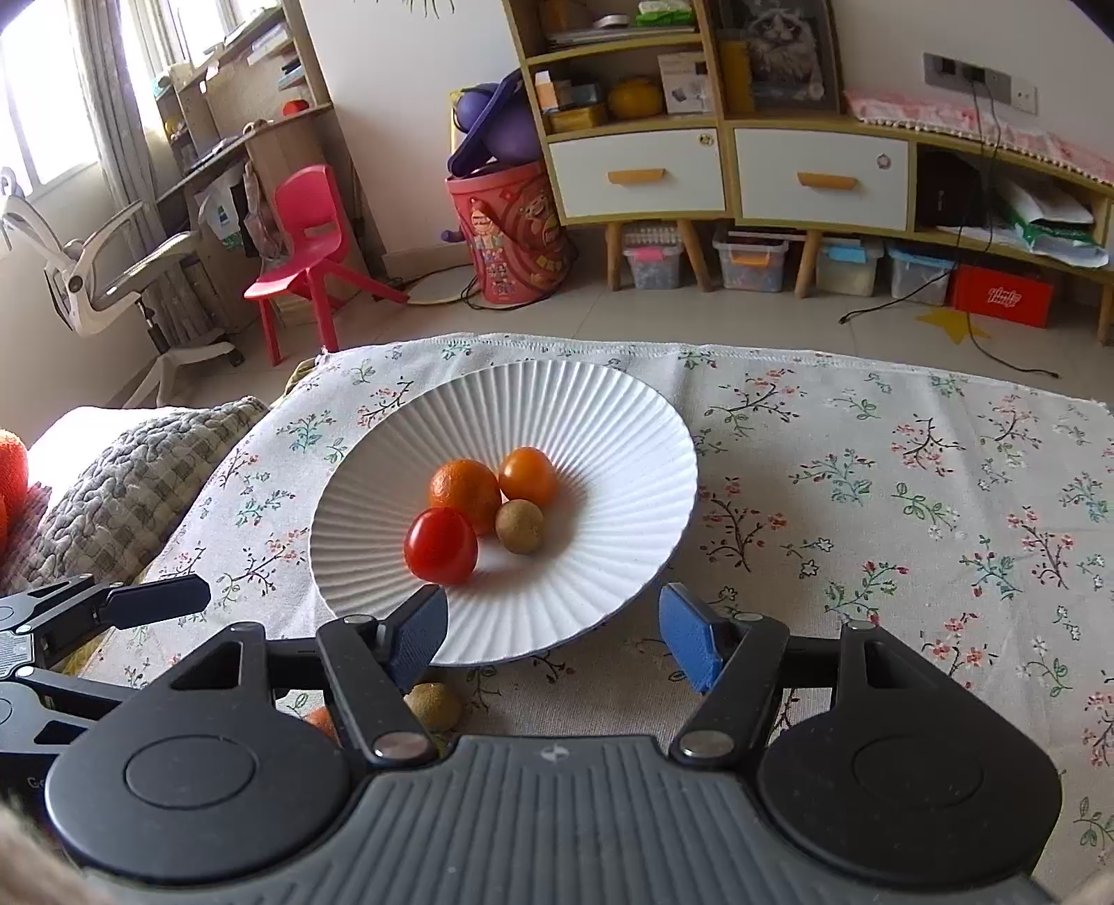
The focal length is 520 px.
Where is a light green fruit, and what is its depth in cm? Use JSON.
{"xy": [520, 523], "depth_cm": 25.5}
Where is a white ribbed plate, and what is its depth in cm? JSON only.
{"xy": [617, 444], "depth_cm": 28.3}
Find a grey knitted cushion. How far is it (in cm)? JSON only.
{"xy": [129, 500], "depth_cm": 35.3}
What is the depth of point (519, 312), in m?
1.22
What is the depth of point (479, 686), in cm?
22.1
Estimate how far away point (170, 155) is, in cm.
143.5
